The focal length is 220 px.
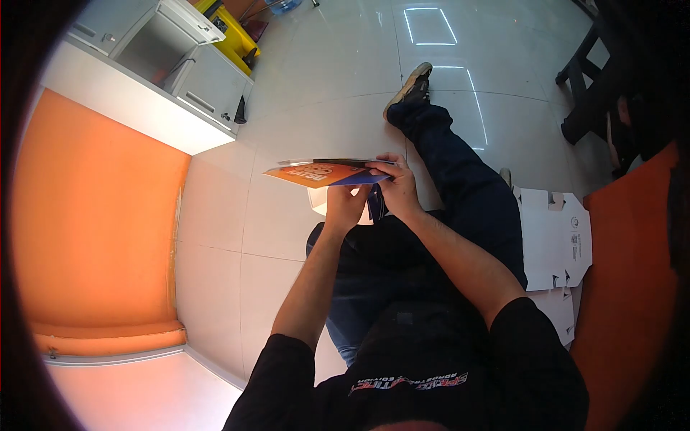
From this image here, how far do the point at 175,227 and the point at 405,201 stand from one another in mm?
1212

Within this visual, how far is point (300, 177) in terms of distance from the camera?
0.370 metres

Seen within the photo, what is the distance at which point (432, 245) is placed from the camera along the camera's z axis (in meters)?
0.365

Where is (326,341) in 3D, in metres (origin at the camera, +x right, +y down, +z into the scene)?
(-0.056, 0.301, 0.475)

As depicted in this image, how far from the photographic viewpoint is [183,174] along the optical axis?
3.278 feet

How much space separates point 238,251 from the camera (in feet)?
2.548

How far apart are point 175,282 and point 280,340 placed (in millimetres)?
1058

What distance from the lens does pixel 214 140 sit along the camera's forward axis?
7.094 ft

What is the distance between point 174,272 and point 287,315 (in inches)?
41.12

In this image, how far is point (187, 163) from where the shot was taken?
3.330 feet

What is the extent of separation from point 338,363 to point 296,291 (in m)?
0.250

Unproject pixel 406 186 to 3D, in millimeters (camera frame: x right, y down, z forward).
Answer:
(104, -57, 387)

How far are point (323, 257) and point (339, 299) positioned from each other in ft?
0.466

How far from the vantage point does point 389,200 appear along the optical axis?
1.318 feet

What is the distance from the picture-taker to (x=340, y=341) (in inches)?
17.92

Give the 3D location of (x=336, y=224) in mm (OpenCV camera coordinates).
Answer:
(-23, 11, 379)

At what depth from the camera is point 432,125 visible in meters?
0.508
